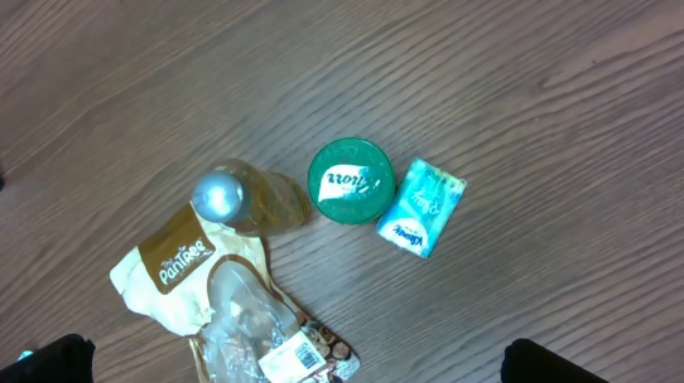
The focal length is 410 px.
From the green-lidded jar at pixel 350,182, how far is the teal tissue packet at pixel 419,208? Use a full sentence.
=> The real-world distance between the green-lidded jar at pixel 350,182 and the teal tissue packet at pixel 419,208 is approximately 8.5 centimetres.
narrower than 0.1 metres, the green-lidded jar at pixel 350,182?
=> yes
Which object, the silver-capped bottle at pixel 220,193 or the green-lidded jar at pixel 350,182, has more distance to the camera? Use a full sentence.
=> Comparing the silver-capped bottle at pixel 220,193 with the green-lidded jar at pixel 350,182, the object at greater depth is the green-lidded jar.
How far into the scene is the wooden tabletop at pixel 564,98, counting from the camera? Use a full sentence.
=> Looking through the camera, the wooden tabletop at pixel 564,98 is about 35.5 centimetres away.
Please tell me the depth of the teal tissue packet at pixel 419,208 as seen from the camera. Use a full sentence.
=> The teal tissue packet at pixel 419,208 is at a depth of 35.0 centimetres.
